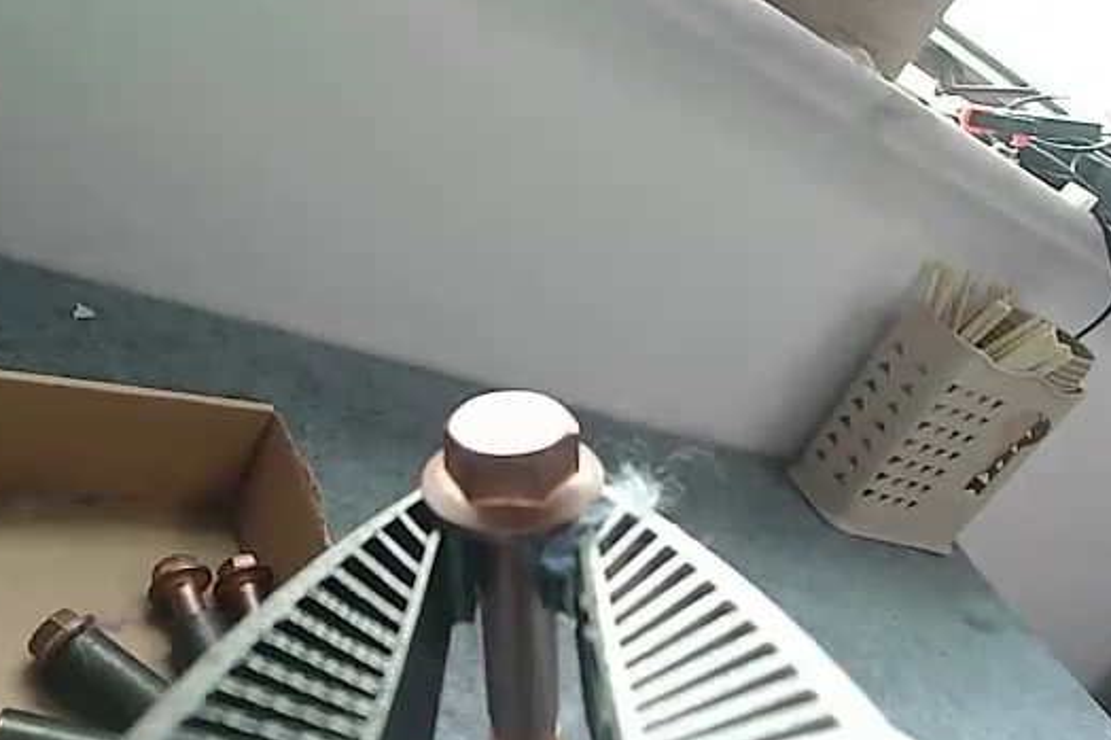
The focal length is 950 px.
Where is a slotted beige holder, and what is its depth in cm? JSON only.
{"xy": [938, 420], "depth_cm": 62.0}
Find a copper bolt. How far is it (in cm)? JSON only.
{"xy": [514, 660], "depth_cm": 12.5}
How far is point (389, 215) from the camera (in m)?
0.49
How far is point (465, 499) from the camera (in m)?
0.12
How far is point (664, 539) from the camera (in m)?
0.11
